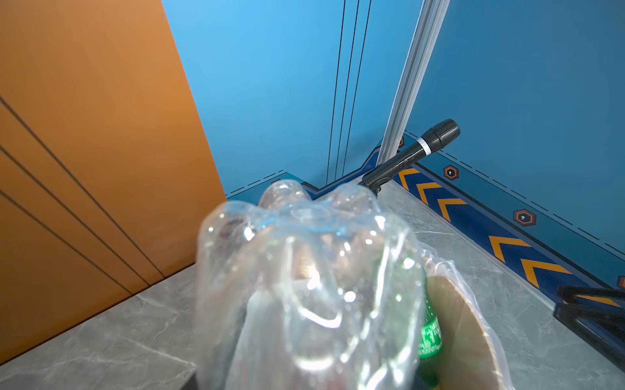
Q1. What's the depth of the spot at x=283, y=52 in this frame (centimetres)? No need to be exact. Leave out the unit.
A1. 42

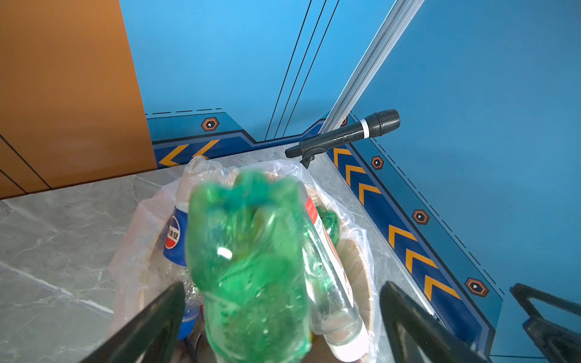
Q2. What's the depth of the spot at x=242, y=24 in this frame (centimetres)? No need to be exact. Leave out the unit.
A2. 38

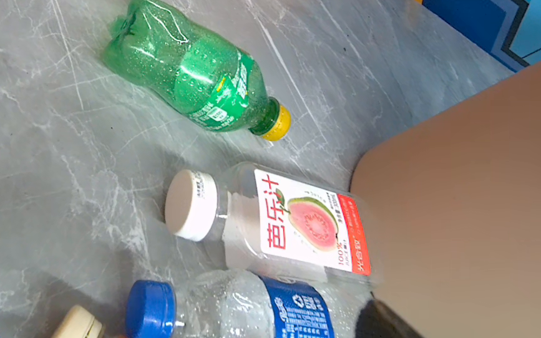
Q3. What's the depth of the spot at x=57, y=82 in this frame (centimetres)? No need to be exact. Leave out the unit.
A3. 26

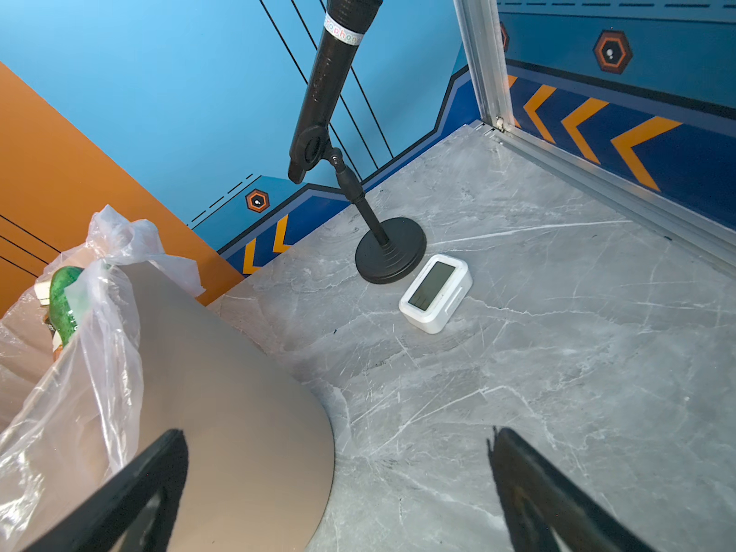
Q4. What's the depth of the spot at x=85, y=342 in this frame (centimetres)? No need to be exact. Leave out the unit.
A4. 14

